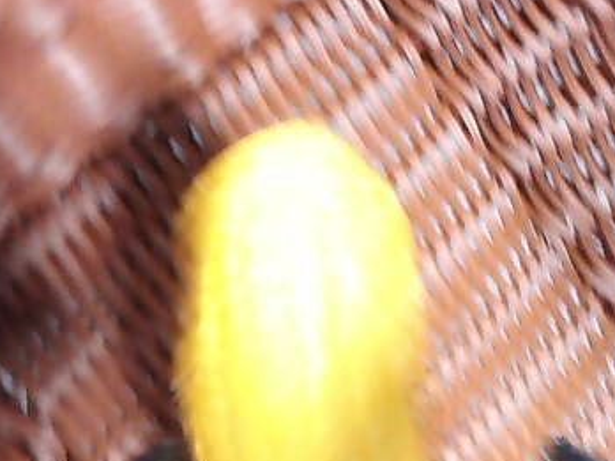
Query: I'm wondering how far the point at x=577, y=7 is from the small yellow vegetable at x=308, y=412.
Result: Best guess: 127 millimetres.
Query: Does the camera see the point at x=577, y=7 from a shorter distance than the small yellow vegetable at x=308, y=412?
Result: No
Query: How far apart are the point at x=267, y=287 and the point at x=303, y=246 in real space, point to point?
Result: 13 millimetres
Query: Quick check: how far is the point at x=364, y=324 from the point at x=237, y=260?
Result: My estimate is 33 millimetres.
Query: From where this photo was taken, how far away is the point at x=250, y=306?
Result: Maybe 180 millimetres.
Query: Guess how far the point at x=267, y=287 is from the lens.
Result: 181 millimetres, roughly.
